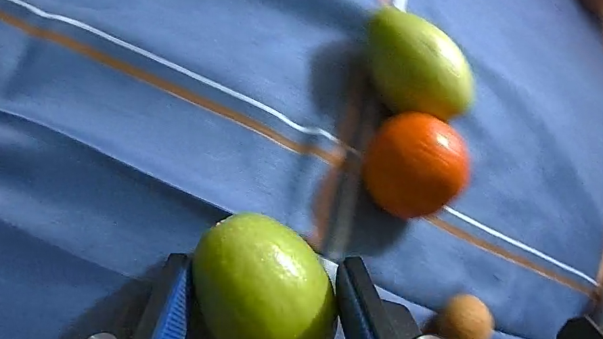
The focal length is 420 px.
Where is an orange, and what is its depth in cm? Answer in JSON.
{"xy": [416, 166], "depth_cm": 13.2}
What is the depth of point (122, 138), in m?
0.137
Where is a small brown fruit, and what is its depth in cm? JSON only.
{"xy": [465, 322], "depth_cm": 13.9}
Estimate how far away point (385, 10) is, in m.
0.152
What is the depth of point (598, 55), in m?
0.229
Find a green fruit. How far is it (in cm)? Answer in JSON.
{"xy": [266, 298], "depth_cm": 9.7}
